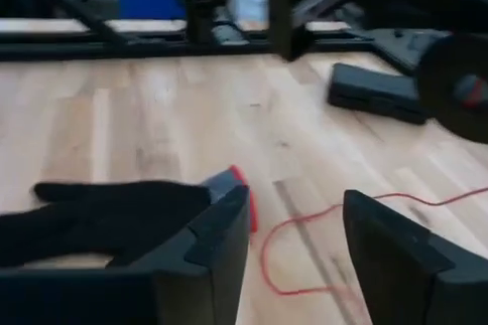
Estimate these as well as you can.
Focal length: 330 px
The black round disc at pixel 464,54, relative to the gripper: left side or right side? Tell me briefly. Right for the black round disc at pixel 464,54.
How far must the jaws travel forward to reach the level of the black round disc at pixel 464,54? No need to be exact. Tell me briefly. Approx. 7 cm.
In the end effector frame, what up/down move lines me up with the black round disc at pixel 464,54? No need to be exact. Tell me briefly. You need 4 cm up.
